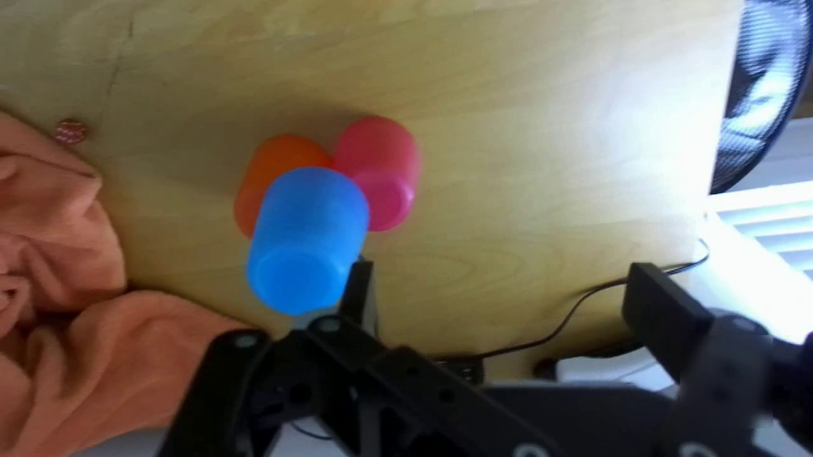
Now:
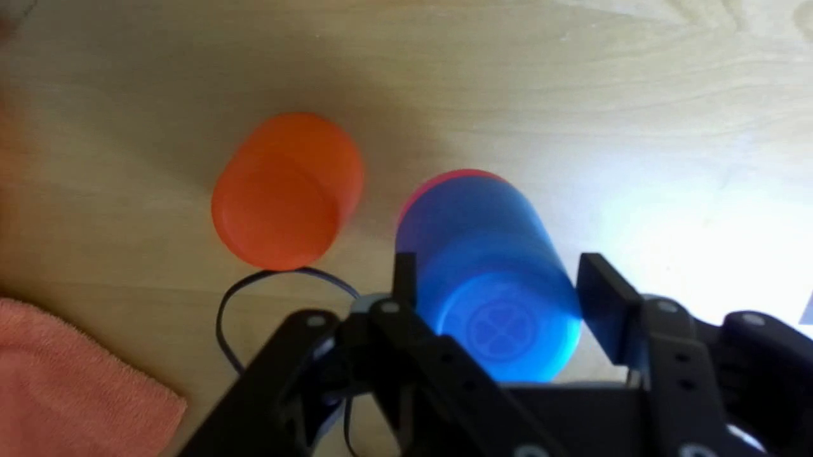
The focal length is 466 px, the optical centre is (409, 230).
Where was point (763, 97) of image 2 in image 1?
[624, 31]
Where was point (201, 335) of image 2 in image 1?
hidden
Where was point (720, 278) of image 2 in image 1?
[631, 175]
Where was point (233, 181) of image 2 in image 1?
[242, 204]
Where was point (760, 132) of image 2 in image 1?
[630, 59]
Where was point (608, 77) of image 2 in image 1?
[491, 51]
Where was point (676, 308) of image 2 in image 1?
on the gripper
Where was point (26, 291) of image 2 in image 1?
[153, 283]
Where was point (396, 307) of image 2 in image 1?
on the gripper
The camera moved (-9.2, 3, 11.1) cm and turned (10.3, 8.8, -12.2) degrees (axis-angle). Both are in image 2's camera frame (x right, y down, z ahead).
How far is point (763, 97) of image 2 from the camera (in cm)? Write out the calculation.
In image 1: (624, 31)
Lens distortion: small
Without the rotation = (624, 31) rotated by (-10.3, -8.8, 12.2) degrees = (559, 169)
Shift in x = 559 - 763 = -204 px
Pixels from centre = 559 - 409 = 150 px
Depth = (focal length × move right - pixels from centre × move ahead) / shift = (466 × (-9.2) - 150 × 11.1) / (-204) = (-4287.2 - 1665) / (-204) = -5952.2 / (-204) = 29.2 cm
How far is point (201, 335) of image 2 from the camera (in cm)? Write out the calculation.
In image 1: hidden, so can't triangulate
Estimated depth ≈ 31.7 cm
